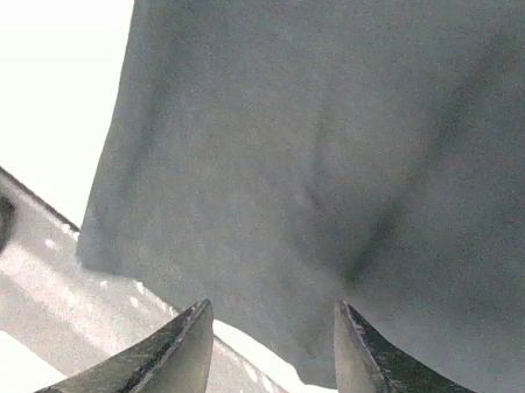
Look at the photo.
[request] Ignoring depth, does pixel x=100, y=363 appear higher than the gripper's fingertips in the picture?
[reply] No
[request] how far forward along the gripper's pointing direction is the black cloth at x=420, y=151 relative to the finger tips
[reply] Approximately 0.042 m
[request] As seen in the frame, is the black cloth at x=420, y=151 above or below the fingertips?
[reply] Above
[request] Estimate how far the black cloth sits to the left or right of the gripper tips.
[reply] 0.048 m to the right
